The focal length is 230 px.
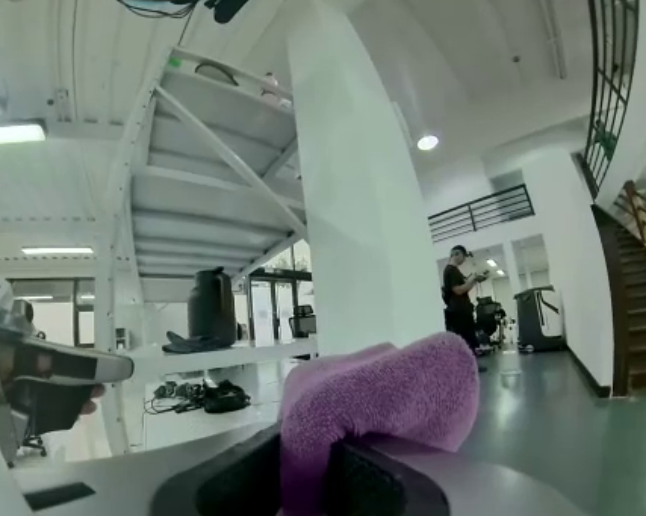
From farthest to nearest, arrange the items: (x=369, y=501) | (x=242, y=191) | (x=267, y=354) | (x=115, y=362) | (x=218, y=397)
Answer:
1. (x=218, y=397)
2. (x=242, y=191)
3. (x=267, y=354)
4. (x=115, y=362)
5. (x=369, y=501)

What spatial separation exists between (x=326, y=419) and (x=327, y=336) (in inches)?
15.55

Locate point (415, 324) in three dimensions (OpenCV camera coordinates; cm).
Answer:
(17.4, 11.9, 39.8)

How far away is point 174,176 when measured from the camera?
46.3cm

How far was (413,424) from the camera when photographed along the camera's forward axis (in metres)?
0.073

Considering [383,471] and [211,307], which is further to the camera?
[211,307]

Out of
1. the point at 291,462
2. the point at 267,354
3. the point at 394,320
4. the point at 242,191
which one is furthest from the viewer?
the point at 242,191

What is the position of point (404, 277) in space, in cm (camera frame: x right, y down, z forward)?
(15.1, 3.3, 41.1)

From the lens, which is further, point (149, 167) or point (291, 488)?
point (149, 167)

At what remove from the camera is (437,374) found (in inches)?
3.14

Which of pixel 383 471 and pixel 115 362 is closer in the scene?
pixel 383 471

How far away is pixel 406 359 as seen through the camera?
0.273 ft

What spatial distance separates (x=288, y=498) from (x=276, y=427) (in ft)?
0.121

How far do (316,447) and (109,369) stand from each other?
7.95 inches

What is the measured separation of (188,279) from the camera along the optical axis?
1178mm

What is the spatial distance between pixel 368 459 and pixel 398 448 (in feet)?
0.046

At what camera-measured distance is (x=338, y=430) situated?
0.072 m

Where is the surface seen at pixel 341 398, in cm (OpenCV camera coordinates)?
(0.8, 5.3, 7.6)

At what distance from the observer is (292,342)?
0.497 meters

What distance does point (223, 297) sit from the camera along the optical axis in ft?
1.731

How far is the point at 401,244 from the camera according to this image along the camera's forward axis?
0.434m

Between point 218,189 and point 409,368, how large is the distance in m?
0.584

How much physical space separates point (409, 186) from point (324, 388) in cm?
55.0
